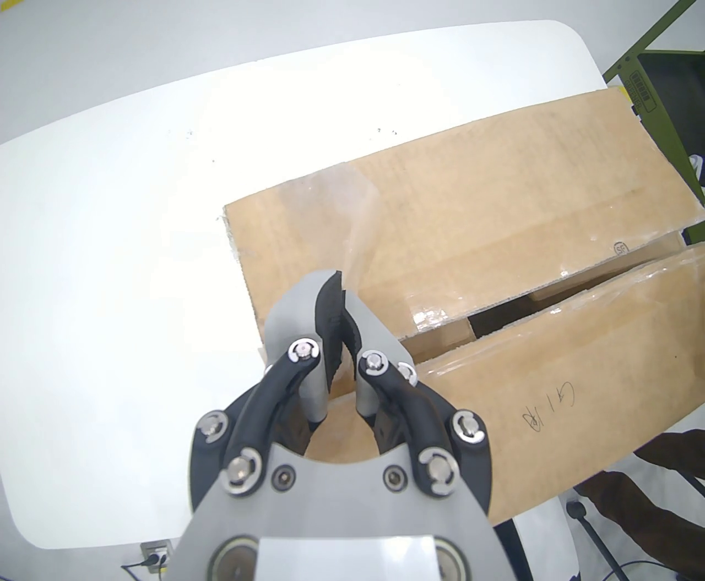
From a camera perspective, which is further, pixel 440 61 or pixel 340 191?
pixel 440 61

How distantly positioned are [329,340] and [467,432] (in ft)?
0.20

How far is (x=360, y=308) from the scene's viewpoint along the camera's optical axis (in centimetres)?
12.0

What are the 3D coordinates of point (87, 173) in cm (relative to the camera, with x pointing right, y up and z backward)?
(-35.6, 16.6, -33.9)

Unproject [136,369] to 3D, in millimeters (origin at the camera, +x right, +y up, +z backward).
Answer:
(-257, -96, -315)

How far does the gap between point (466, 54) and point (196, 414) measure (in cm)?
61.6

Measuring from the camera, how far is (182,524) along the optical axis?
11.49 inches

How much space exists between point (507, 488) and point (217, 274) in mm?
341

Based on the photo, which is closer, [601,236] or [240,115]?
[601,236]

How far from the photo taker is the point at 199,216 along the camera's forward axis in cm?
33.5

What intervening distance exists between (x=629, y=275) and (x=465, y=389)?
0.14 metres

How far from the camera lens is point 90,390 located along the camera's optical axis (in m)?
0.31

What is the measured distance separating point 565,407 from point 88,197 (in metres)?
0.55

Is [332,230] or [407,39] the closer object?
[332,230]

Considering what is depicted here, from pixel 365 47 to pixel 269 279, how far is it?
1.334 feet

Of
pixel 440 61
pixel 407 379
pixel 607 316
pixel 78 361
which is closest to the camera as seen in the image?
pixel 407 379

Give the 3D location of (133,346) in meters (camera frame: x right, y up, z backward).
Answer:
(-0.263, -0.067, -0.318)

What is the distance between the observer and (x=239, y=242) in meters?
0.17

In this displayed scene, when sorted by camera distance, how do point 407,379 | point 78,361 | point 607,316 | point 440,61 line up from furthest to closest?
point 440,61, point 78,361, point 607,316, point 407,379

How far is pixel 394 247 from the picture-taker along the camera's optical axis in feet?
0.53

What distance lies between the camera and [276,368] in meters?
0.09

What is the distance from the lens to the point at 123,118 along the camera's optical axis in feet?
1.14

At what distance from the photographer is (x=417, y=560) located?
1.74 inches
